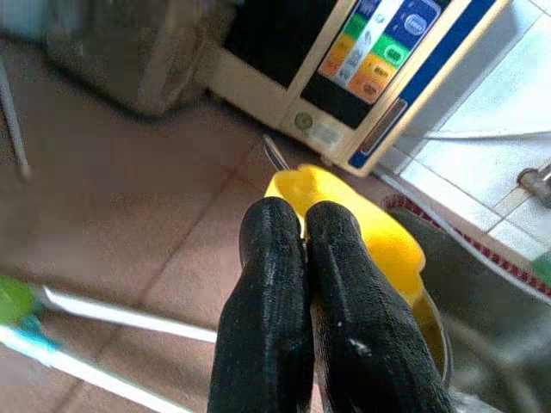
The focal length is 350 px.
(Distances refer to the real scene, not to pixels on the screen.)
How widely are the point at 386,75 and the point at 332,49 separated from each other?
5.8cm

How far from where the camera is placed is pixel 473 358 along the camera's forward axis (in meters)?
0.565

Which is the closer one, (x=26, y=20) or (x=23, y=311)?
(x=23, y=311)

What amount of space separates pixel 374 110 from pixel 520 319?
443 mm

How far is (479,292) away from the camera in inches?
21.31

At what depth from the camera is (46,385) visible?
0.136 metres

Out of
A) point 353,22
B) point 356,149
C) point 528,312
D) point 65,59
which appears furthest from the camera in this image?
point 528,312

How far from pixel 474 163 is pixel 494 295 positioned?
209 millimetres

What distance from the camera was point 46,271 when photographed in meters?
0.167

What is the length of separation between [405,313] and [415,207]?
0.473 meters

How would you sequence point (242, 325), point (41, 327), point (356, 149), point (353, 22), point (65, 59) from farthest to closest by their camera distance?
point (356, 149) > point (353, 22) > point (65, 59) > point (41, 327) > point (242, 325)

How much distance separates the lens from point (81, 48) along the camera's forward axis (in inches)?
10.46

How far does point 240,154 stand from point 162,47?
0.391ft

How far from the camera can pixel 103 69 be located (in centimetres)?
27.1

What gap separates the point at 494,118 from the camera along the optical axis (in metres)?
0.495

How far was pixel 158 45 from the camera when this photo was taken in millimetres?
255

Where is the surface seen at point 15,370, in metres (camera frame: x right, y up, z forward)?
(-0.101, -0.063, 0.134)

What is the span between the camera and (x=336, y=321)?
6.2 cm

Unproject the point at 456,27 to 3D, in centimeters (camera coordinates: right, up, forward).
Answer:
(16.0, 16.1, 30.9)

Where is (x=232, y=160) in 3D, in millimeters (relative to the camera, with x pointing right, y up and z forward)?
(-43, 44, 327)

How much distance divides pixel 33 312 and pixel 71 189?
0.083 meters

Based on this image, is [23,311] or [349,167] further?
[349,167]

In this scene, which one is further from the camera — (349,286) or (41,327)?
(41,327)
